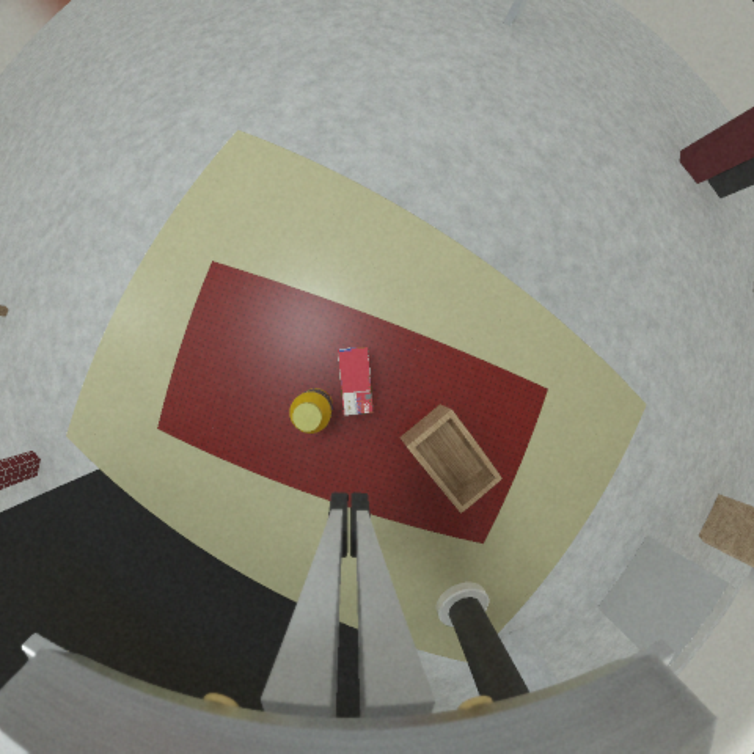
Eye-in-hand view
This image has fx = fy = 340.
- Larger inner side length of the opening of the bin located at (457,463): 0.11 m
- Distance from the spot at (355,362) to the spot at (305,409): 0.09 m
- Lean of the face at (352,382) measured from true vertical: 90°
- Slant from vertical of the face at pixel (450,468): 90°
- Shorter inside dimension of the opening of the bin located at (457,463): 0.06 m
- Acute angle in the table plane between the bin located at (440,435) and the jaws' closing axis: 50°
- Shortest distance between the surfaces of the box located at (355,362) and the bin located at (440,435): 0.06 m
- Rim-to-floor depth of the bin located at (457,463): 0.05 m
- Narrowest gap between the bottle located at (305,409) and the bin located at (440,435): 0.10 m
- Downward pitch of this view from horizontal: 85°
